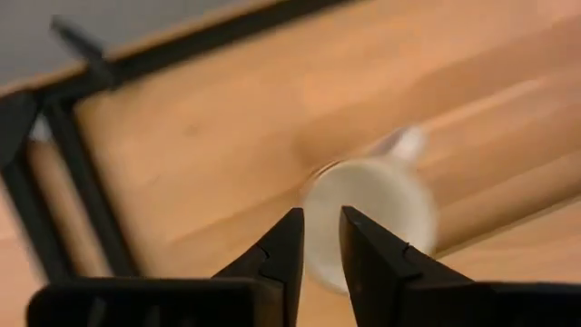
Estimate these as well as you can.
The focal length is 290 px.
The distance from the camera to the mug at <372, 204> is 7 inches.
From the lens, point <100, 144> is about 11 inches away.
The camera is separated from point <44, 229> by 11 inches.
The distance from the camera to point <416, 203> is 7 inches.
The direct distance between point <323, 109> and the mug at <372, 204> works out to 6 inches.
